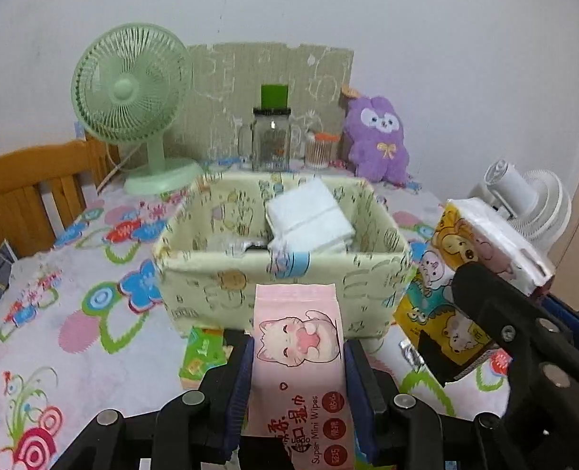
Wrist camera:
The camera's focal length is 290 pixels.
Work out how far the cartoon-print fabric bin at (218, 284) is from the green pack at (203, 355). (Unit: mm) Approx. 59 mm.
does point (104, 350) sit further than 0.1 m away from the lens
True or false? True.
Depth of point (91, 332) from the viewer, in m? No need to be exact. Approx. 0.24 m.
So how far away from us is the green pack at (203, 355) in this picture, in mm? Approx. 205 mm.
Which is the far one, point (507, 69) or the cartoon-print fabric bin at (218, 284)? Point (507, 69).
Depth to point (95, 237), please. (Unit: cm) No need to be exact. Approx. 39 cm.
